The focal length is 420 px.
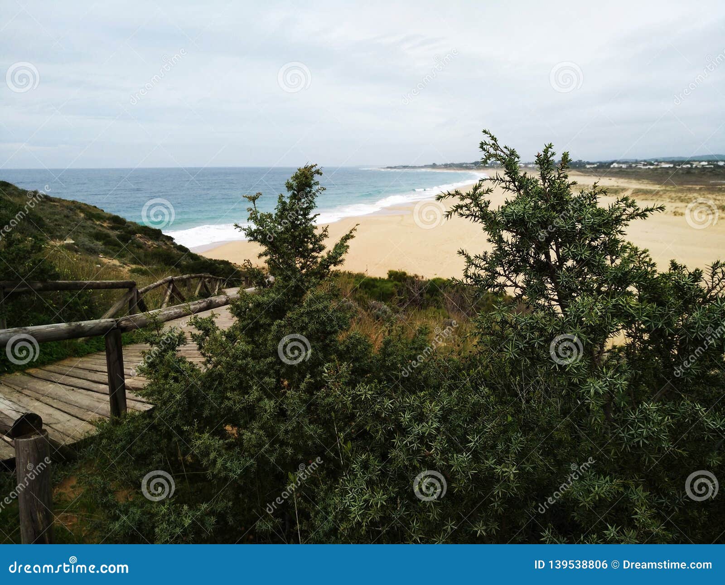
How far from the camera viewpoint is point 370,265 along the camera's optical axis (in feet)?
53.1

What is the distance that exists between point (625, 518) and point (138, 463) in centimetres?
271

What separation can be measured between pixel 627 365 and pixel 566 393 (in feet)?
1.06

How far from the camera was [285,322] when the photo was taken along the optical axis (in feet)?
9.14

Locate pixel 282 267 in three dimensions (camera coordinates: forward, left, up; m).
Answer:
(3.03, 0.58, 0.18)

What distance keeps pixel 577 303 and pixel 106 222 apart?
25.0m

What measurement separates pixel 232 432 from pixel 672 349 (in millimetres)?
2594

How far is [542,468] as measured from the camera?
6.23 feet

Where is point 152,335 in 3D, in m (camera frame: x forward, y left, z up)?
(2.89, 1.46, -0.30)

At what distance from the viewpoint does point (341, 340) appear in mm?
2977

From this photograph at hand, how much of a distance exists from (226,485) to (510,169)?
245cm

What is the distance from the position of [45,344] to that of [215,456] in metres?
5.12

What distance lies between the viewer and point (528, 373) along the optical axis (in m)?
2.24

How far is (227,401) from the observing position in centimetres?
261

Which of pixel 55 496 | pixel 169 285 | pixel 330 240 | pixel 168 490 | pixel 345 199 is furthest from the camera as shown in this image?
pixel 345 199

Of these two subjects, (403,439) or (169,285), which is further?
(169,285)

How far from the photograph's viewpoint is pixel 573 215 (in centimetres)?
204

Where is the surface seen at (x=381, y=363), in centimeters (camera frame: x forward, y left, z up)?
(297, -14, -50)

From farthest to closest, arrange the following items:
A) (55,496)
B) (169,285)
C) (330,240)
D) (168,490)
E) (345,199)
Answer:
(345,199) > (330,240) > (169,285) > (55,496) > (168,490)

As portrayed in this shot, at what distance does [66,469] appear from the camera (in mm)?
3484

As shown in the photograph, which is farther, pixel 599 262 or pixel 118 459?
pixel 118 459

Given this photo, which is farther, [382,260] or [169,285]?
[382,260]
